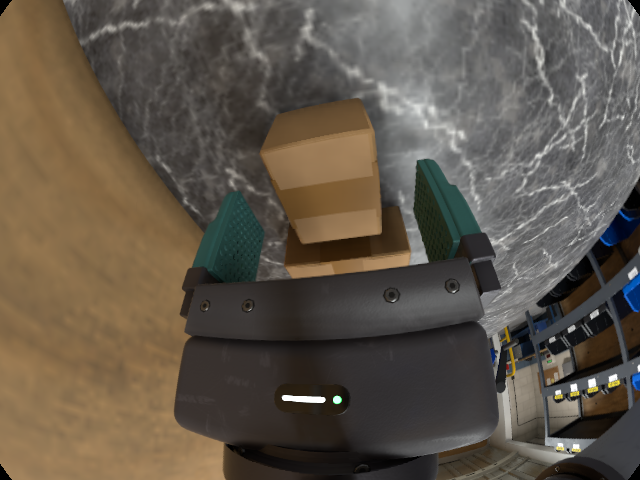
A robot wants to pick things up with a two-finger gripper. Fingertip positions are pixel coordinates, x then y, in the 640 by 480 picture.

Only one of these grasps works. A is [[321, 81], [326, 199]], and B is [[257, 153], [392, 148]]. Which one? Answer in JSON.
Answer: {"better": "B", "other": "finger_hits_object"}

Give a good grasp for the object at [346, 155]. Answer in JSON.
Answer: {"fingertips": [[272, 190], [395, 170]]}

